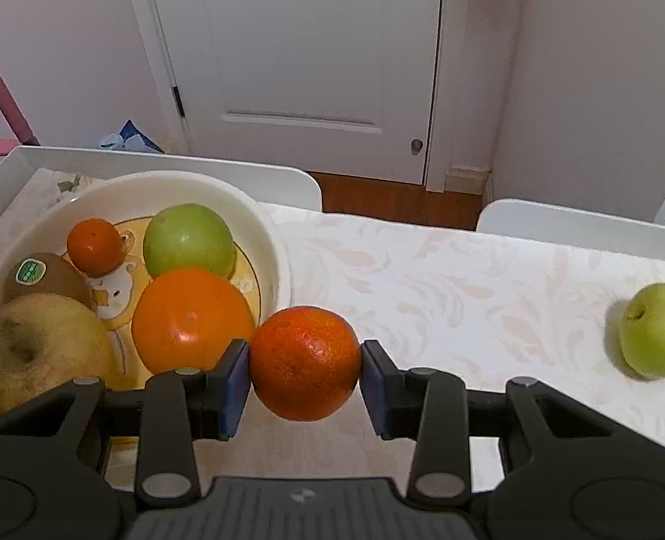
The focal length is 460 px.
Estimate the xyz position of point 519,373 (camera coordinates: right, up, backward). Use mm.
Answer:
(103, -57, -237)

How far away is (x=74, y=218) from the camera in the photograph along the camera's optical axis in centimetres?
28.6

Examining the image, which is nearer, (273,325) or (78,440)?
(78,440)

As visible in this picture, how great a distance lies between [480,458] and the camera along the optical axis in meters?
0.207

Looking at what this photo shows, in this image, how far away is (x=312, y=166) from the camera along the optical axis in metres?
1.425

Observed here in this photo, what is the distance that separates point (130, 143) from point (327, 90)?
561mm

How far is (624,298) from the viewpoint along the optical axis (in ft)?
0.854

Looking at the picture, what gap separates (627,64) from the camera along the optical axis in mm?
386

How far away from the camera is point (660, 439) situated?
20.4cm

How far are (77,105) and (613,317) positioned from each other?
1132mm

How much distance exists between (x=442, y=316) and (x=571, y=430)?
0.186m

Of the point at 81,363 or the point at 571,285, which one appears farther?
the point at 571,285

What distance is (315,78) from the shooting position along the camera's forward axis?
117.1 centimetres

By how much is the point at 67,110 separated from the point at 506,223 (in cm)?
102.5

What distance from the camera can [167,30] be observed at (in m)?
1.107

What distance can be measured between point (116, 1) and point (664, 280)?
1.270 metres

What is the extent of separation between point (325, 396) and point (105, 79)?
1.188 m

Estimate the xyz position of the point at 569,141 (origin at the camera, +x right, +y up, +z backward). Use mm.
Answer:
(348, 181, -598)

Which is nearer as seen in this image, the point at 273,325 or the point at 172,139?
the point at 273,325

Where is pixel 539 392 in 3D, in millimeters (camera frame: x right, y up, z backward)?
(42, -25, -86)

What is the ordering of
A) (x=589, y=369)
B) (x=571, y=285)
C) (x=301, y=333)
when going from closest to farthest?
(x=301, y=333)
(x=589, y=369)
(x=571, y=285)

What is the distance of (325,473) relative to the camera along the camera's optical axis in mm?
209

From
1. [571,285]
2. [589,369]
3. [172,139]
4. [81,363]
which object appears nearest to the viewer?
[81,363]
